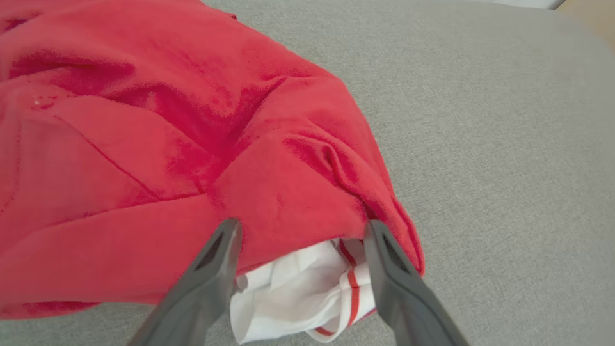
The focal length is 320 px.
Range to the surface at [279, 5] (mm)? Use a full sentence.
In camera coordinates, the surface at [279, 5] has a depth of 296 mm.

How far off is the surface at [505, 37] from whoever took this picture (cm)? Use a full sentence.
Measured from the camera, the surface at [505, 37] is 38.3 cm away.

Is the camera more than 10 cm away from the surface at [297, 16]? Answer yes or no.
yes

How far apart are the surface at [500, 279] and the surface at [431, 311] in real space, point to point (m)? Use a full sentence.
The 3D distance between the surface at [500, 279] and the surface at [431, 311] comes to 0.189 m.

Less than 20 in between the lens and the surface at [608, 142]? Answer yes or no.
yes

